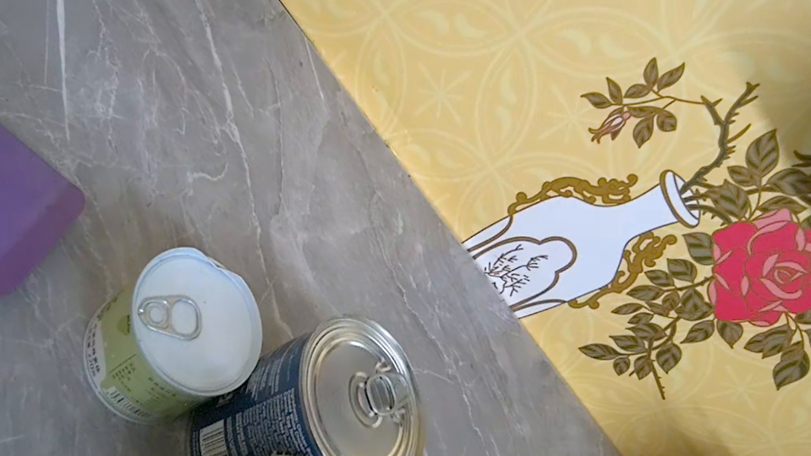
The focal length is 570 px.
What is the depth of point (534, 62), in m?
0.53
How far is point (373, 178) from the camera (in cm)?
56.5
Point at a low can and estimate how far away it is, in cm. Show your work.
Location: (175, 338)
Endpoints: (108, 405), (242, 278)
Size in pixels = √((242 − 108)² + (405 − 278)²) = 185 px
True size ≈ 9.6 cm
Distance from the camera = focal length × true size / size in pixels = 570 × 9.6 / 185 = 29.6 cm
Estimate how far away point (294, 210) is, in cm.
46.7
